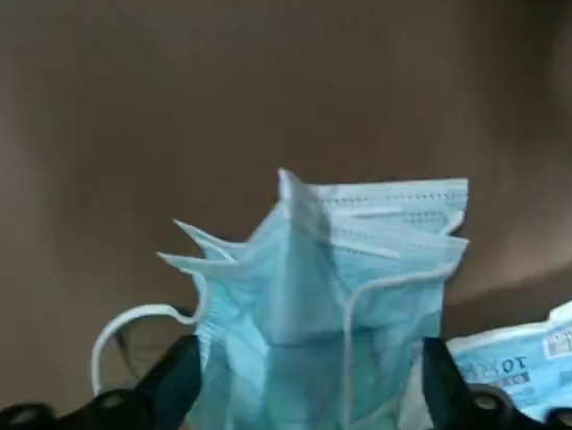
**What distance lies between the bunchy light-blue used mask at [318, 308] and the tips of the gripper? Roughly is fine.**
approximately 0.02 metres

